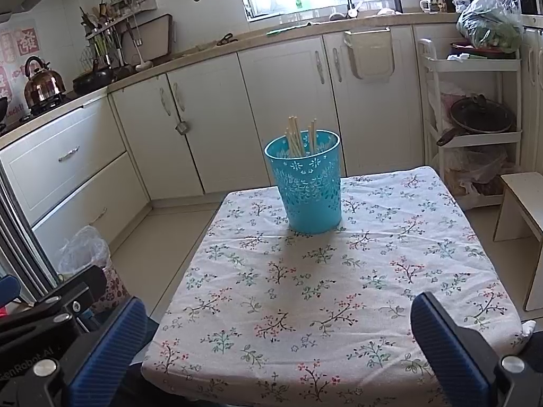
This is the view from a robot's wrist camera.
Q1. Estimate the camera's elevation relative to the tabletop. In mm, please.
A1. roughly 333 mm

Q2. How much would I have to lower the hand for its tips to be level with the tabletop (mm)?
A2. roughly 240 mm

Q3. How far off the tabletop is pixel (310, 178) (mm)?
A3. roughly 112 mm

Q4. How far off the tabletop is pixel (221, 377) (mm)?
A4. roughly 0 mm

